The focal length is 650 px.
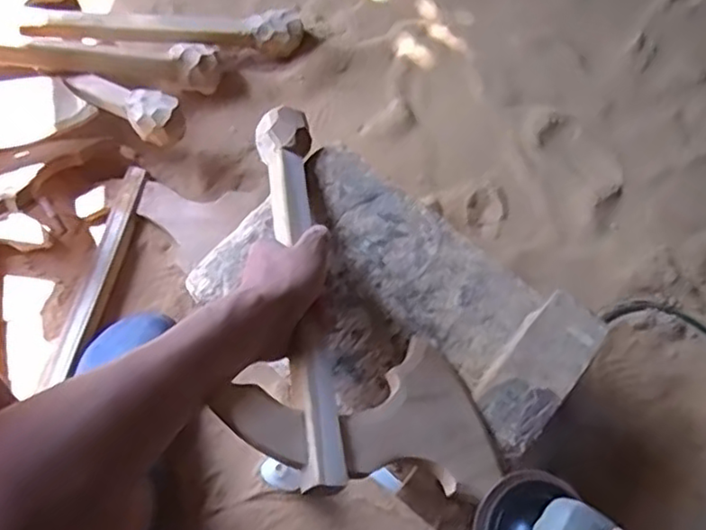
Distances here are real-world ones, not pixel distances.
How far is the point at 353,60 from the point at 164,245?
33.4 cm

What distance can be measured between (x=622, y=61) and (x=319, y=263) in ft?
1.88

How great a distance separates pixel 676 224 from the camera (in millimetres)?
783

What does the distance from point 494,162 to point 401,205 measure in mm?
231

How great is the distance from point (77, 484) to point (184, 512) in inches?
15.36

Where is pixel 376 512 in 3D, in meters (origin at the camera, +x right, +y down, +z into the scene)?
(0.025, 0.263, 0.698)

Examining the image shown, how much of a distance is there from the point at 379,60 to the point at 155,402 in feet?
1.95

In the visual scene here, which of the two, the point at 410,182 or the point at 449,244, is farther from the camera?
the point at 410,182

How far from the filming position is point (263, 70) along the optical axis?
0.85 metres

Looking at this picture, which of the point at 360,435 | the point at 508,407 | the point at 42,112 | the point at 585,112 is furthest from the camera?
the point at 585,112

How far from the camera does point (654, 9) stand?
2.818 ft

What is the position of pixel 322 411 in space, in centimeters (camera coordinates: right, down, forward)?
(-2.1, 10.2, 45.4)

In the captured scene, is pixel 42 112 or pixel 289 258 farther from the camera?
pixel 42 112

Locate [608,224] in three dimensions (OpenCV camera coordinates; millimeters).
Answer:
(306, -48, 786)

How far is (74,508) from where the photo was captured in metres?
0.33

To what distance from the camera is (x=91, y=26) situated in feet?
2.57

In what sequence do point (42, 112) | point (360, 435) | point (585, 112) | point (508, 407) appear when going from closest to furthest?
point (360, 435)
point (508, 407)
point (42, 112)
point (585, 112)

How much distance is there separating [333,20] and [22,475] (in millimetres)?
699

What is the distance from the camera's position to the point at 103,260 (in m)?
0.74

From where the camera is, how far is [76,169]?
2.539 feet

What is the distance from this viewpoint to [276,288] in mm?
464

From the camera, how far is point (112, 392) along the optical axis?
0.37 meters
